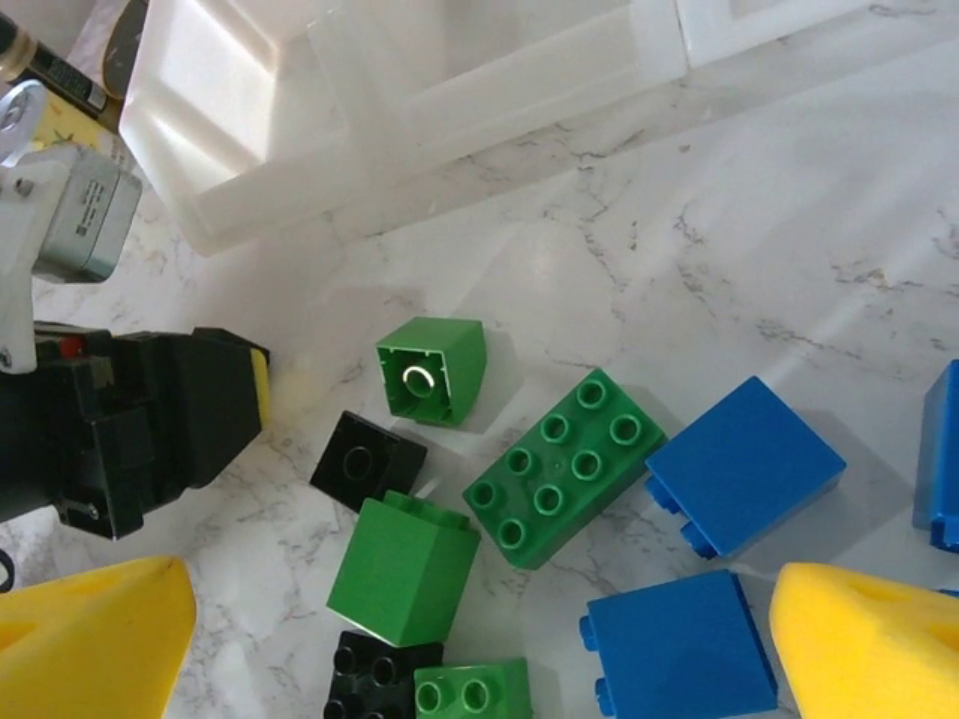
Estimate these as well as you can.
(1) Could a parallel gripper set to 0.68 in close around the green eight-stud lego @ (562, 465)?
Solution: Nope
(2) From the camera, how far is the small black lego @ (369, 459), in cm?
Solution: About 22.0 cm
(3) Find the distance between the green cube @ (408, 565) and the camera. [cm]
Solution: About 18.8 cm
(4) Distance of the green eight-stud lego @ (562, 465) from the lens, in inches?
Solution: About 7.4 in
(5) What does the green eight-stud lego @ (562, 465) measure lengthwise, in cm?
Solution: About 6.2 cm
